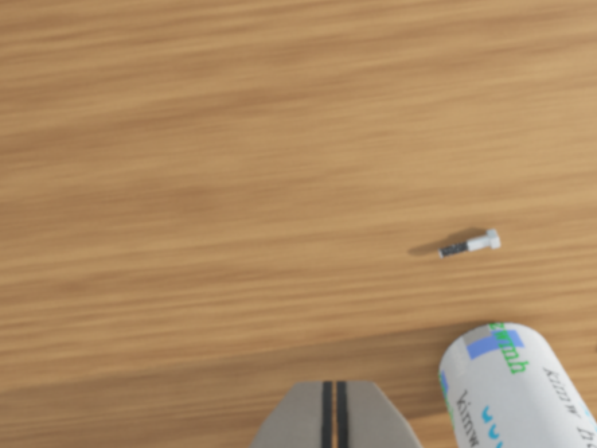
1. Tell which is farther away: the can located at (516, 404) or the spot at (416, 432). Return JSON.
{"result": "spot at (416, 432)"}
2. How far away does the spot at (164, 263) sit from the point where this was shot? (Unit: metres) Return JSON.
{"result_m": 0.273}
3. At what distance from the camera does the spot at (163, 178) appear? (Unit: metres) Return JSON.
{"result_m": 0.252}
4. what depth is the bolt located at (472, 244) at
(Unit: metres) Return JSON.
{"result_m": 0.250}
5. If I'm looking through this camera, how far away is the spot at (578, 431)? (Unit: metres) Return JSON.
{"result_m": 0.205}
